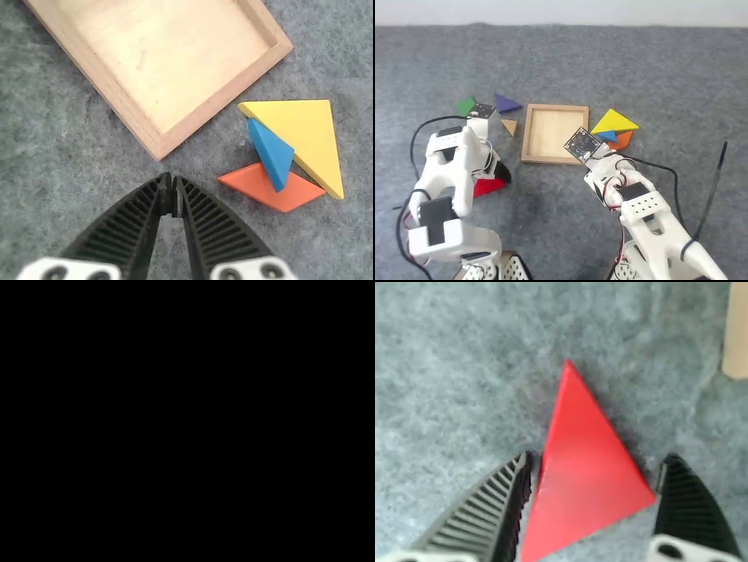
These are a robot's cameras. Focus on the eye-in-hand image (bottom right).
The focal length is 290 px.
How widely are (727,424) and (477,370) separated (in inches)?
3.88

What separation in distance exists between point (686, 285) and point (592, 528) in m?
0.100

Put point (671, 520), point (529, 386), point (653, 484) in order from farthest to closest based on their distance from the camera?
point (653, 484), point (529, 386), point (671, 520)

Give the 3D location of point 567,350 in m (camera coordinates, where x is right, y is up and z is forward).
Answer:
(0.002, 0.025, 0.102)

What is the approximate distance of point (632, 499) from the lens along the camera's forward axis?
0.124 meters

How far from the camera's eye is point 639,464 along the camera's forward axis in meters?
0.128

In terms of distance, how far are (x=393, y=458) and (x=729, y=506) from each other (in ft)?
0.502

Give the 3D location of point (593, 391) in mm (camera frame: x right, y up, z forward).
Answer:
(12, 11, 110)

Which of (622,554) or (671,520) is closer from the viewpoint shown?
(671,520)

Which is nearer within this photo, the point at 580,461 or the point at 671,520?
the point at 671,520

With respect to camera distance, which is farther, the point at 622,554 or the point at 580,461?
the point at 622,554

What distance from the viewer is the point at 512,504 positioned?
0.095 m

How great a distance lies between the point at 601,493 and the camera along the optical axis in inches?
4.78

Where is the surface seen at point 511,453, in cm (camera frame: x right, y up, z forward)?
(-2.1, -1.3, 12.1)

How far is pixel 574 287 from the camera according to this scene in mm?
92

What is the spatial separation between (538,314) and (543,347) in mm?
11

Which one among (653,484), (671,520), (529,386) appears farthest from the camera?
(653,484)

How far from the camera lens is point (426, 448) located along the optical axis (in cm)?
11.7

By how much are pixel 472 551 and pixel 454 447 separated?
2.02 inches

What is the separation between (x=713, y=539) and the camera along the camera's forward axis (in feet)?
0.258

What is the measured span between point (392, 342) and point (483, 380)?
3.1 centimetres

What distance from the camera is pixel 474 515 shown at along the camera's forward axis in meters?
0.088

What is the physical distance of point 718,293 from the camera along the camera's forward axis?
0.312 ft
